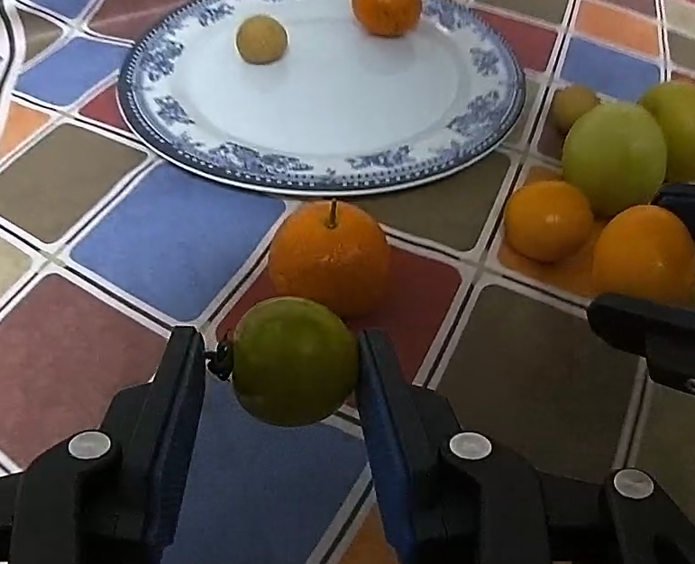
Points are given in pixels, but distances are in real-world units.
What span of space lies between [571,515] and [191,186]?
206 millimetres

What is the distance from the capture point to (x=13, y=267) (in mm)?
202

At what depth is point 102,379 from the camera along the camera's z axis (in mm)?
176

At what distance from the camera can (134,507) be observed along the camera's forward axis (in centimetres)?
6.8

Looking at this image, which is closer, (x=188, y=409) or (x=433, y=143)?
(x=188, y=409)

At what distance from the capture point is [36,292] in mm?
196

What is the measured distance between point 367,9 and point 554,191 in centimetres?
16.9

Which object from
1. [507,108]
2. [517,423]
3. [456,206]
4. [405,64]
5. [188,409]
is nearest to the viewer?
[188,409]

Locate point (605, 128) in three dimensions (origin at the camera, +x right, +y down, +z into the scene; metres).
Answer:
(0.110, -0.060, 0.208)

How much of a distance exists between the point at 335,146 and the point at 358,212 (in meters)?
0.073

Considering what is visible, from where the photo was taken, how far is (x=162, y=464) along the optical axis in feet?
0.250

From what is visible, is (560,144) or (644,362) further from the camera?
(560,144)

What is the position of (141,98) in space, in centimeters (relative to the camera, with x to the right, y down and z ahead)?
(-10.3, -9.1, 25.3)

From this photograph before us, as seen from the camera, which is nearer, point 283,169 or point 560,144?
point 283,169

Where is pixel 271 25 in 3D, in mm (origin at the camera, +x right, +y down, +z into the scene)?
(-40, -140, 278)

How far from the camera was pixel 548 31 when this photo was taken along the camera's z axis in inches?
13.09

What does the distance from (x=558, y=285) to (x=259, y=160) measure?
134 millimetres

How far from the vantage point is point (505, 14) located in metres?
0.346

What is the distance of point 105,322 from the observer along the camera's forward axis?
0.623 feet

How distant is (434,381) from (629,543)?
0.403ft

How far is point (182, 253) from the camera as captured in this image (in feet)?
0.692

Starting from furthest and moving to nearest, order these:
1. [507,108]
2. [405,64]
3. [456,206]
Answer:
[405,64]
[507,108]
[456,206]

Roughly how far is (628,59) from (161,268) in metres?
0.320
